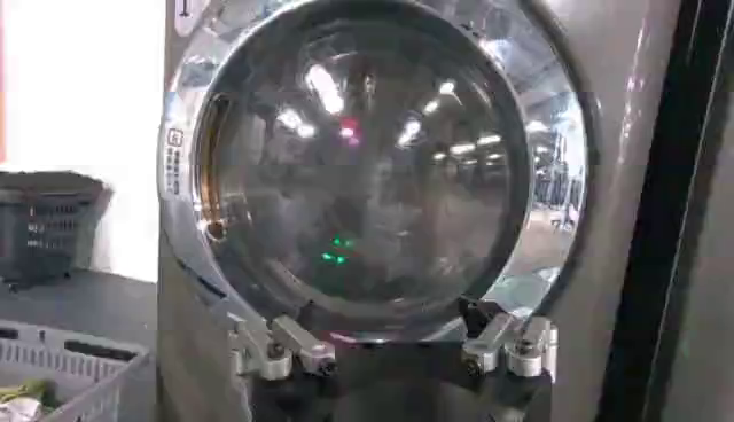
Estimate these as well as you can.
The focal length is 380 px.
Range to the spot at (x=695, y=284)?

about 437 millimetres

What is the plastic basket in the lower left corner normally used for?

It is normally used for holding and carrying items such as laundry.

The door at (x=368, y=161) and the spot at (x=513, y=92): which one is nearer to the camera?

the spot at (x=513, y=92)

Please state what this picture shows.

The picture shows a robotic gripper in front of the round glass door of a laundry machine, with plastic baskets off to the left.

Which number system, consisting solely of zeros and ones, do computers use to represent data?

The binary system

which one is more distant the spot at (x=491, y=115) or the spot at (x=302, y=279)

the spot at (x=302, y=279)

Please report the distance between the lens and the spot at (x=504, y=290).

about 462 millimetres

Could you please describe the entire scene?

A large grey front-loading laundry machine with a round, shiny door fills most of the view, and its glass reflects bright overhead lights along with small green and red lights. The metal fingers of a gripper are visible at the bottom. On the left, a dark basket rests on a grey surface, and a light-coloured basket with some items inside sits in the lower corner.

